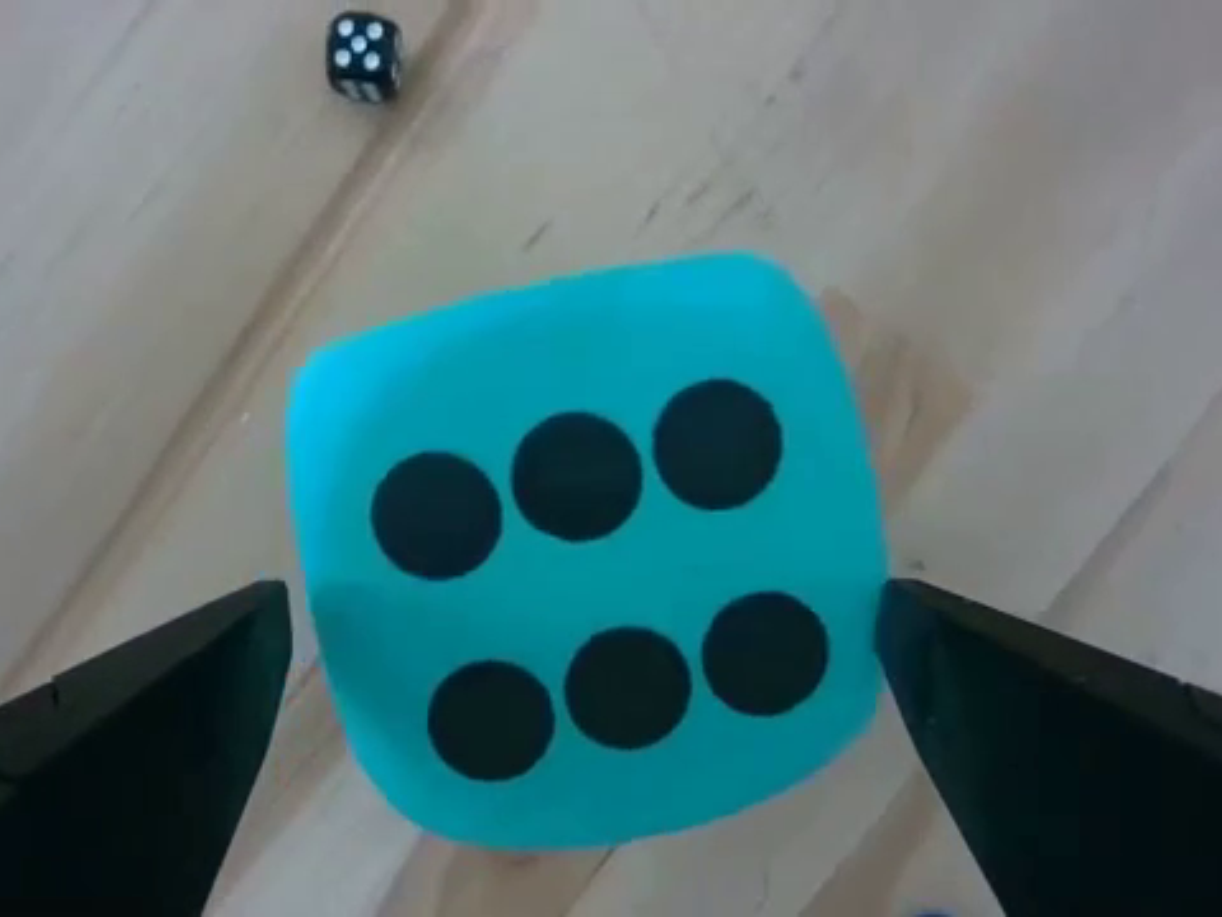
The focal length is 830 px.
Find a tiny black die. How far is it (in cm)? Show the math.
Position in the image: (352, 52)
Endpoints: (327, 58), (400, 58)
Size in pixels = 400 - 327 = 73 px
Real size: about 1.5 cm
Depth = focal length * real size / size in pixels = 830 * 1.5 / 73 = 17.1 cm
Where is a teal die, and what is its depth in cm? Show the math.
Position in the image: (586, 482)
Endpoints: (313, 618), (874, 500)
Size in pixels = sqrt((874 - 313)^2 + (618 - 500)^2) = 573 px
Real size: about 7.5 cm
Depth = focal length * real size / size in pixels = 830 * 7.5 / 573 = 10.9 cm
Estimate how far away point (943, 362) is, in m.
0.185
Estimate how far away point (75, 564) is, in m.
0.190
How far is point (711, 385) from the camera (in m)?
0.105
